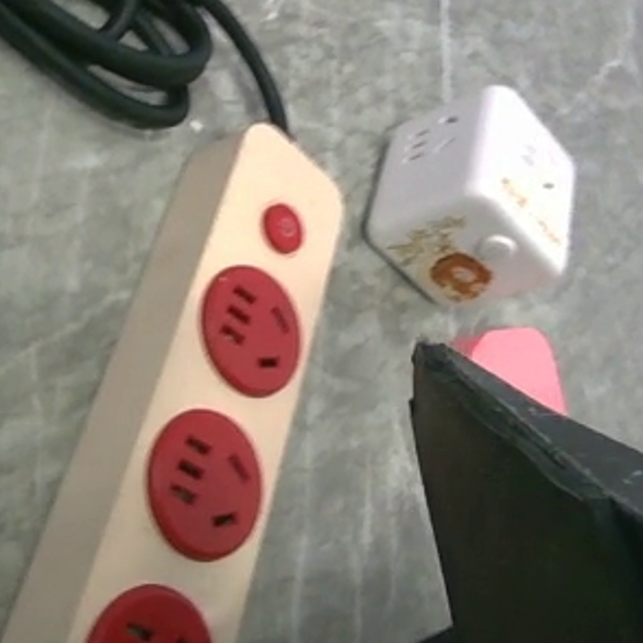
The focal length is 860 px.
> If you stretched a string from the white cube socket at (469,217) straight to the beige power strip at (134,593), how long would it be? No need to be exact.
Around 175 mm
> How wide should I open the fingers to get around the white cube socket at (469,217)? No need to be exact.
Around 83 mm
